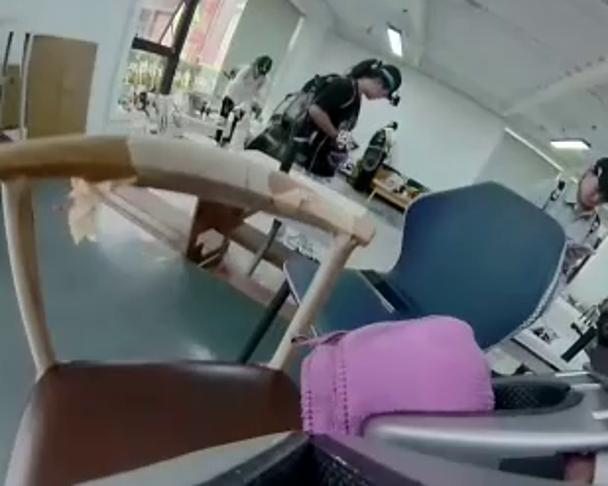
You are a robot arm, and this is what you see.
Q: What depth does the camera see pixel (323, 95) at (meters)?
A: Depth: 1.67 m.
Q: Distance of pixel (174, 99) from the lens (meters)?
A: Around 3.38 m.
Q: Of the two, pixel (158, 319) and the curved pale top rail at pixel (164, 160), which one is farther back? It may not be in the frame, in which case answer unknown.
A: Pixel (158, 319) is further.
